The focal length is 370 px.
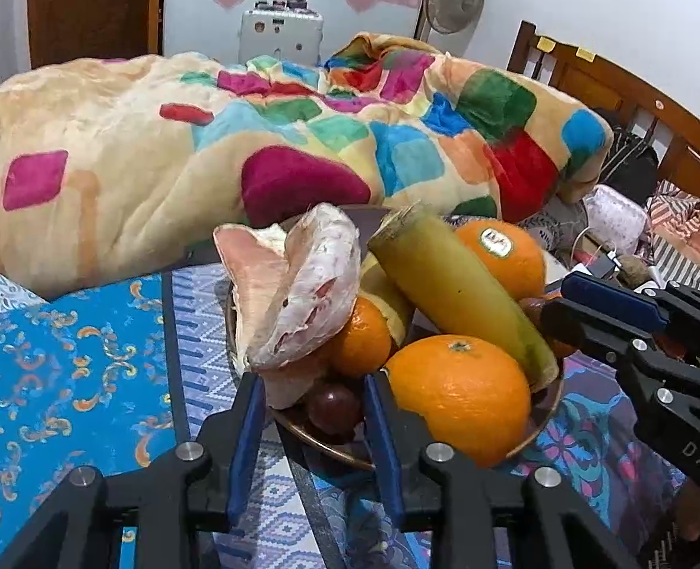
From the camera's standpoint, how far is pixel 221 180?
34.1cm

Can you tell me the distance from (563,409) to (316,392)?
156 millimetres

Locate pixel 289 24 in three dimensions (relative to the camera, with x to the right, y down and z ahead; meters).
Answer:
(-0.230, -1.112, 1.252)

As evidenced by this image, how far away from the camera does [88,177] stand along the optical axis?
31.6 cm

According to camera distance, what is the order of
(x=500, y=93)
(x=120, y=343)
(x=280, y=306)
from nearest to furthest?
(x=280, y=306) → (x=120, y=343) → (x=500, y=93)

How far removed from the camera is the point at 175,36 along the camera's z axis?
1.352 m

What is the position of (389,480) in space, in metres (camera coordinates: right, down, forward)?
(0.010, 0.045, 0.076)

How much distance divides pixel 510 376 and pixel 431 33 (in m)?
2.074

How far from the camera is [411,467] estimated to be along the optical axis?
0.076m

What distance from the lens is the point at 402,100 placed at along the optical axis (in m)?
0.737

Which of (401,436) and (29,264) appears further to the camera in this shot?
(29,264)

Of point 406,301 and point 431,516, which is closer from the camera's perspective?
point 431,516

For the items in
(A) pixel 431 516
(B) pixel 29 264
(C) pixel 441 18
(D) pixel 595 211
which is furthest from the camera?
(C) pixel 441 18

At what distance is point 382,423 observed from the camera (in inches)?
3.66

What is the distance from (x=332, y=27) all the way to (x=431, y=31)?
1.745 ft

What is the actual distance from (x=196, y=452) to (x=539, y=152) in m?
0.640

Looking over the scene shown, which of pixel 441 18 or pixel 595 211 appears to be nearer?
pixel 595 211

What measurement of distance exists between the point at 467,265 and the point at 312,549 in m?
0.135

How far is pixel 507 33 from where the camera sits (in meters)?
1.318

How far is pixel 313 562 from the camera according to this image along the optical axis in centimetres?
11.1

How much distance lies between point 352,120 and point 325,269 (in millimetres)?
450

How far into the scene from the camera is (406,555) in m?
0.118

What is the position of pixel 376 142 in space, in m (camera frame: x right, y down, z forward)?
(0.040, -0.201, 0.490)
